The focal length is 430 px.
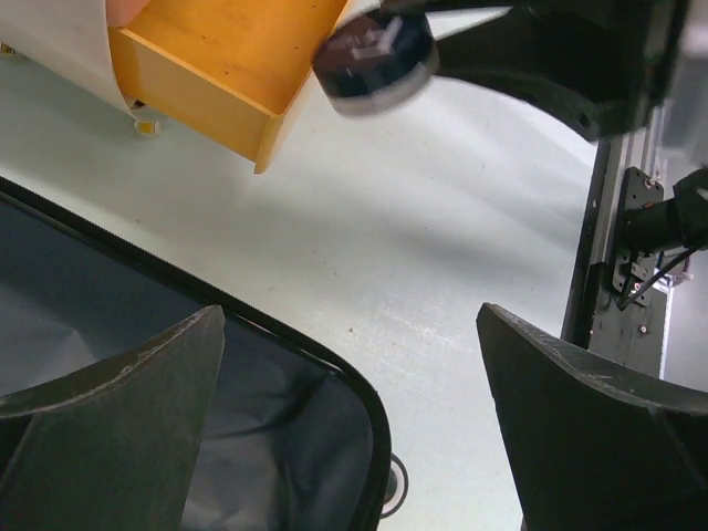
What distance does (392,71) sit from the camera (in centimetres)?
20.9

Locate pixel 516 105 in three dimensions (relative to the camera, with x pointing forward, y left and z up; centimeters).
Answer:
(58.0, -21.3, 22.0)

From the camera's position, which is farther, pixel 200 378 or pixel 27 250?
pixel 27 250

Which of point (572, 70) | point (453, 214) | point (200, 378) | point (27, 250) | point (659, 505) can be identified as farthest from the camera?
point (453, 214)

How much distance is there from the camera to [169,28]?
32.5cm

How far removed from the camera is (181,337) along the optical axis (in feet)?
0.379

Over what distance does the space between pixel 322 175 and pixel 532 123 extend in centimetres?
32.1

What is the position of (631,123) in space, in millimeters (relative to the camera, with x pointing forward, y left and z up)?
(183, -117, 62)

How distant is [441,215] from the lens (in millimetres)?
496

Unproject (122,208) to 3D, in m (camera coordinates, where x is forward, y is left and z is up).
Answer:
(0.377, 0.207, 0.053)

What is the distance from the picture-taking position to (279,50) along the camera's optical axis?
35.1 centimetres

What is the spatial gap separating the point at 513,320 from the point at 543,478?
4.3 centimetres

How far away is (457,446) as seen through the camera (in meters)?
0.440

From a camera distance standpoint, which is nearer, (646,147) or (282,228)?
(282,228)

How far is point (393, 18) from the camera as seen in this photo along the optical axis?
213mm

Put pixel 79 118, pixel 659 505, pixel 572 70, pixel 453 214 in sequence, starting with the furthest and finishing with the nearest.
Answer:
pixel 453 214 > pixel 79 118 > pixel 572 70 > pixel 659 505

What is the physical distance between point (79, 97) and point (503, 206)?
46.2cm

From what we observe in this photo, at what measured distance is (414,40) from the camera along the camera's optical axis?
0.211 m

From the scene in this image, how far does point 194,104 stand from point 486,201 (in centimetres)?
36.0

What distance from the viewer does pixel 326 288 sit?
427mm

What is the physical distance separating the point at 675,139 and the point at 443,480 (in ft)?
1.248

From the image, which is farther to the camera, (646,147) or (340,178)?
(646,147)

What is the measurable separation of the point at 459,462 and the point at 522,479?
1.179ft
